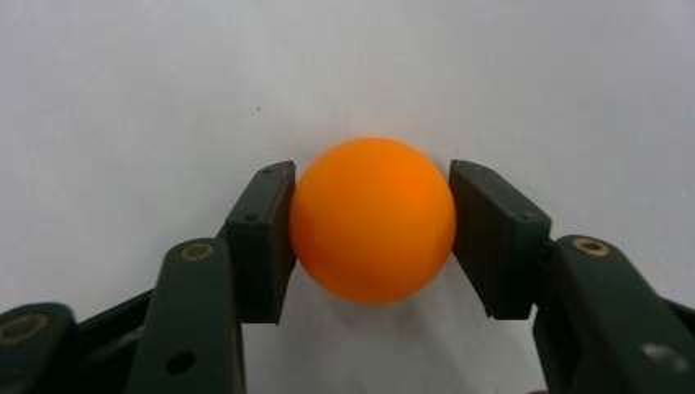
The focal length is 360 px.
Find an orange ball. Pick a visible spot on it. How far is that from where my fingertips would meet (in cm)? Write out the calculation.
Where the fingertips would meet: at (375, 217), depth ~ 11.2 cm
Orange ball: at (372, 212), depth ~ 7.6 cm
Forward = object depth - fingertip depth = 7.6 - 11.2 = -3.6 cm
Right of the fingertips ~ -0.3 cm
Down from the fingertips ~ -0.3 cm
Straight-line distance = sqrt(forward**2 + right**2 + down**2) = sqrt((-3.6)**2 + (-0.3)**2 + (-0.3)**2) = 3.6 cm
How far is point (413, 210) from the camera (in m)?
0.077
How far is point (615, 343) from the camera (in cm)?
4.8
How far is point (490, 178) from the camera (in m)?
0.086
